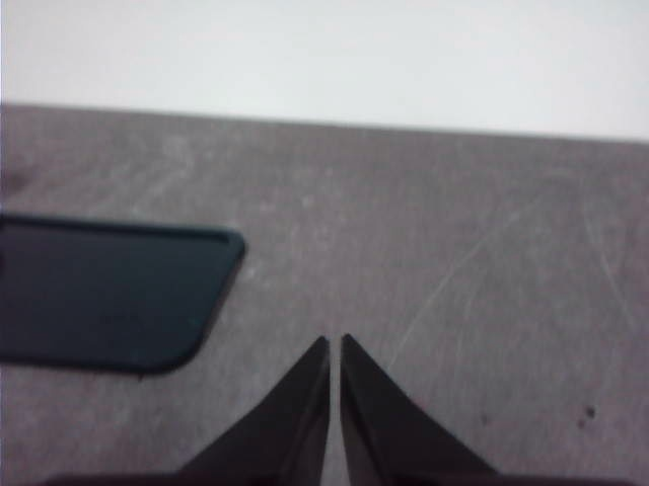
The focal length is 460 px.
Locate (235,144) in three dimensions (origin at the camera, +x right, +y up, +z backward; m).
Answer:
(-0.129, 0.130, -0.610)

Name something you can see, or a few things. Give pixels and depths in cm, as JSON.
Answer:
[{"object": "dark tray", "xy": [107, 294], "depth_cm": 32.7}]

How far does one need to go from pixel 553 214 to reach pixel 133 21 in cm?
61.2

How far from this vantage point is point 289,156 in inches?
22.90

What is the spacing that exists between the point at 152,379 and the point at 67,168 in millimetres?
353

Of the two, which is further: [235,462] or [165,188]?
[165,188]

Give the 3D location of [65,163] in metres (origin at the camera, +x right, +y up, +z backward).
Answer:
(-0.308, 0.090, -0.529)

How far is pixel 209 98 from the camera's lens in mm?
703

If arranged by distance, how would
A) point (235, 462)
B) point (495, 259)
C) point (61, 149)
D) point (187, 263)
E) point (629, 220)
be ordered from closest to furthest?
1. point (235, 462)
2. point (187, 263)
3. point (495, 259)
4. point (629, 220)
5. point (61, 149)

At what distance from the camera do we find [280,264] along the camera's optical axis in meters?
0.374

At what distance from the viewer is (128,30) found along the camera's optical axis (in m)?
0.661

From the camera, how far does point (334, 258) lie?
385 millimetres

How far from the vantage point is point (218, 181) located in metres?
0.505

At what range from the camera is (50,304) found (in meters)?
0.315

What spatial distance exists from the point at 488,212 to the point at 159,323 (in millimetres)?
333

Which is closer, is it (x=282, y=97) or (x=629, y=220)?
(x=629, y=220)

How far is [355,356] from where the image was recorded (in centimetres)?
10.7

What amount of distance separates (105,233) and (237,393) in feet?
0.716
